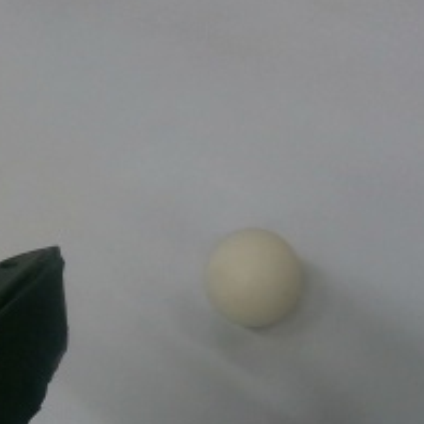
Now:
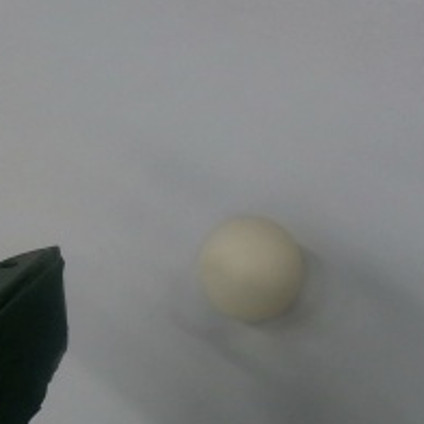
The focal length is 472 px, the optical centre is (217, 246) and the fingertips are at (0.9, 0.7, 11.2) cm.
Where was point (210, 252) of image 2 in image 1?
[216, 260]
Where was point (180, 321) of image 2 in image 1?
[186, 328]
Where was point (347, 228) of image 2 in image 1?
[345, 243]
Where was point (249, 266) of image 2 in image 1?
[253, 274]
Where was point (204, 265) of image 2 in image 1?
[210, 273]
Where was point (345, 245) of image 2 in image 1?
[344, 258]
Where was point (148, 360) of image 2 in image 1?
[154, 365]
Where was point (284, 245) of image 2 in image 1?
[286, 256]
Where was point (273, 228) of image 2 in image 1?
[277, 240]
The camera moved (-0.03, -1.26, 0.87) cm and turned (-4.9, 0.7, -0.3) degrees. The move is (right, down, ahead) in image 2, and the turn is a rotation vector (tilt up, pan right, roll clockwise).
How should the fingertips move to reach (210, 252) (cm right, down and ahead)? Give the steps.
Same point in image 1: (216, 260)
Lens distortion: small
Without the rotation = (216, 260) rotated by (4.9, -0.7, 0.3) degrees = (210, 220)
Disparity in y = 220 - 252 = -32 px
Pixels from centre = 220 - 246 = -26 px
Depth = (focal length * move down - pixels from centre * move ahead) / disparity = (472 * (-1.26) - (-26) * 0.87) / (-32) = (-594.72 - (-22.62)) / (-32) = -572.1 / (-32) = 17.9 cm
Right of the camera = (x - centre x) * depth / focal length = (210 - 217) * 17.9 / 472 = -0.3 cm
Down from the camera = (y - centre y) * depth / focal length = (252 - 246) * 17.9 / 472 = 0.2 cm
From the fingertips = (right, down, depth) - fingertips = (-0.3, 0.2, 17.9) - (0.9, 0.7, 11.2) = (-1.2, -0.5, 6.7) cm
Between the fingers? no
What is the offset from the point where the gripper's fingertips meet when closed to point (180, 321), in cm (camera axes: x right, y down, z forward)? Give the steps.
Same point in image 1: (186, 328)
Lens distortion: small
Without the rotation = (186, 328) rotated by (4.9, -0.7, 0.3) degrees = (180, 287)
Disparity in y = 287 - 321 = -34 px
Pixels from centre = 287 - 246 = 41 px
Depth = (focal length * move down - pixels from centre * move ahead) / disparity = (472 * (-1.26) - 41 * 0.87) / (-34) = (-594.72 - 35.67) / (-34) = -630.39 / (-34) = 18.5 cm
Right of the camera = (x - centre x) * depth / focal length = (180 - 217) * 18.5 / 472 = -1.5 cm
Down from the camera = (y - centre y) * depth / focal length = (321 - 246) * 18.5 / 472 = 2.9 cm
From the fingertips = (right, down, depth) - fingertips = (-1.5, 2.9, 18.5) - (0.9, 0.7, 11.2) = (-2.4, 2.2, 7.3) cm
Between the fingers? no
